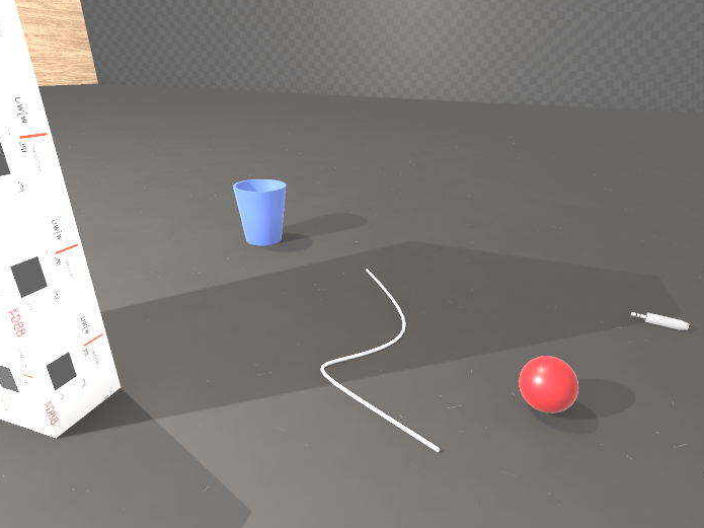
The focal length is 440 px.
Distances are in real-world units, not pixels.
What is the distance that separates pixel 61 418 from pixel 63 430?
0.01 m

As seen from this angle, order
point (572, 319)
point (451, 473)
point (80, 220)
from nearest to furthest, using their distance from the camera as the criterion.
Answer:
point (451, 473) < point (572, 319) < point (80, 220)

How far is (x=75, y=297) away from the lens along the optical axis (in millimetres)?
304

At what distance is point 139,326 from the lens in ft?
1.43

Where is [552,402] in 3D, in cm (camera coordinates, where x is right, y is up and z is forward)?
(14.7, -10.1, 30.9)

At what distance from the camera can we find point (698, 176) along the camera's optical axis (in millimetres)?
1126

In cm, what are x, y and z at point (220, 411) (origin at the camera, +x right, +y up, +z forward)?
(-9.9, -11.2, 32.9)

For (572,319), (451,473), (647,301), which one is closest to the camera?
(451,473)

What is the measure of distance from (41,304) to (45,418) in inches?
3.18

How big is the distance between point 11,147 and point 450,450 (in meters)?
0.33

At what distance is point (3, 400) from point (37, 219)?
0.14m

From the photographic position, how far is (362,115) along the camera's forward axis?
7.636 ft

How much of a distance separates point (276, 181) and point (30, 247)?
0.40 m

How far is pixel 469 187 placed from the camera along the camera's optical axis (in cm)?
96.4

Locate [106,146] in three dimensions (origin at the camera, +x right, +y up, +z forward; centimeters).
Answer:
(-71.4, 34.4, 131.6)

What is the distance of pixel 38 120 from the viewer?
0.870ft

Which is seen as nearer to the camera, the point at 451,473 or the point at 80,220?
the point at 451,473

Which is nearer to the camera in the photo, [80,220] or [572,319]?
[572,319]

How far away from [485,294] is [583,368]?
148mm

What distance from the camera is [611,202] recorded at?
2.896ft

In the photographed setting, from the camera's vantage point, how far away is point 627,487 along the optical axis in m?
0.27

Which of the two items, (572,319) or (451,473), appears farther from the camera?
(572,319)

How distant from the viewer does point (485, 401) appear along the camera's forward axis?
340mm
